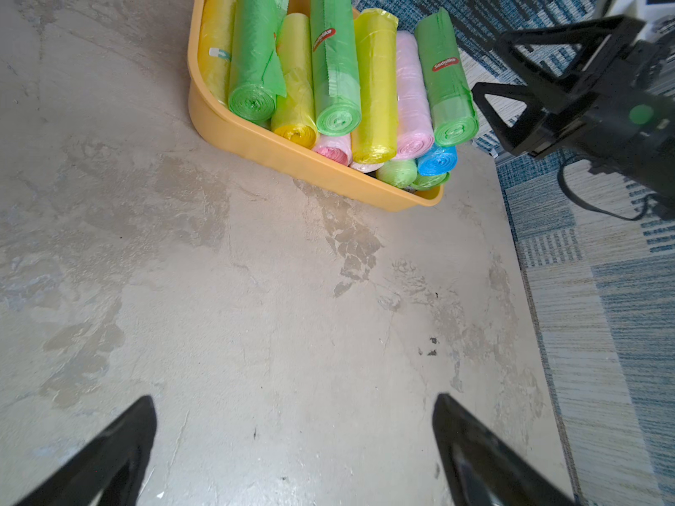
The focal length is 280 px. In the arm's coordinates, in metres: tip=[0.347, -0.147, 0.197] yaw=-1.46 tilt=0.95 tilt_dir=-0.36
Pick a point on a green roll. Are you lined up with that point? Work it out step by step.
Green roll: pixel (336, 78)
Going straight down, the gripper lands at: (185, 375)
Offset right in the image ≈ 0.071 m
Offset up in the image ≈ 0.225 m
Image right, in the arm's axes = (cos(yaw), sin(yaw)) = (cos(-1.46), sin(-1.46)) = (0.111, -0.994)
Image up, in the arm's axes = (-sin(yaw), cos(yaw)) = (0.994, 0.111)
Move = offset right * image right + offset up * image up = 0.071 * (0.111, -0.994) + 0.225 * (0.994, 0.111) = (0.232, -0.046) m
Goal = tip + move = (0.347, -0.147) + (0.232, -0.046) = (0.579, -0.193) m
Length of the move = sqrt(0.232^2 + (-0.046)^2) = 0.237 m
Lined up (within 0.02 m)? 0.237 >= 0.02, so no
